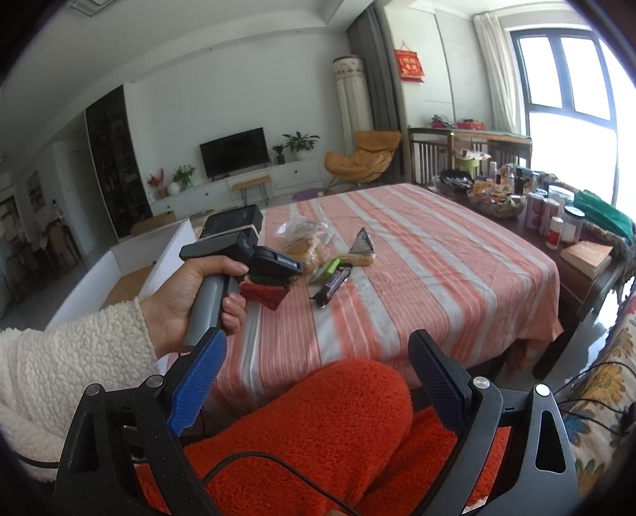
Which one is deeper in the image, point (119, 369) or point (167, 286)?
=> Point (167, 286).
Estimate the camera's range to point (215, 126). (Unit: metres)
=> About 2.626 metres.
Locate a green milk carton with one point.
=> No green milk carton in this image.
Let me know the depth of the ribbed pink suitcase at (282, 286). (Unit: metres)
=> Not in this picture.
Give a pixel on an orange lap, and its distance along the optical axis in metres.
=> (318, 429), 0.177 metres
